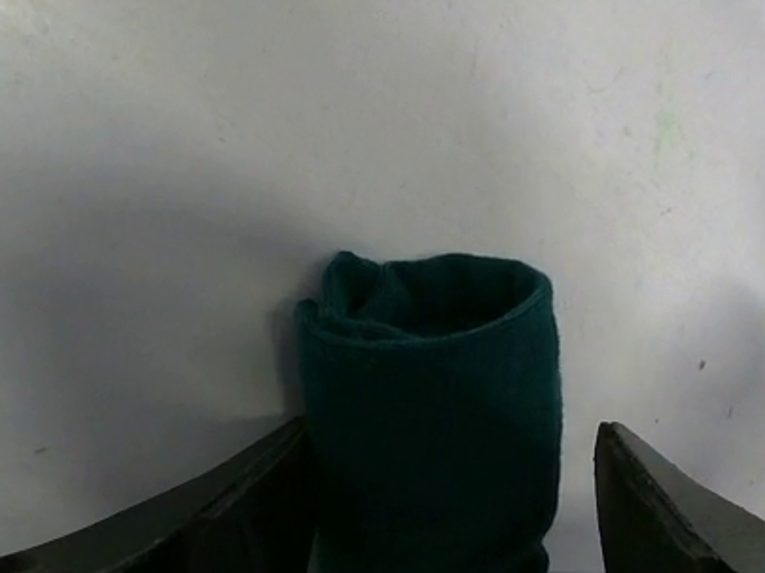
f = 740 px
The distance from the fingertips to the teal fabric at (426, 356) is 32 mm.
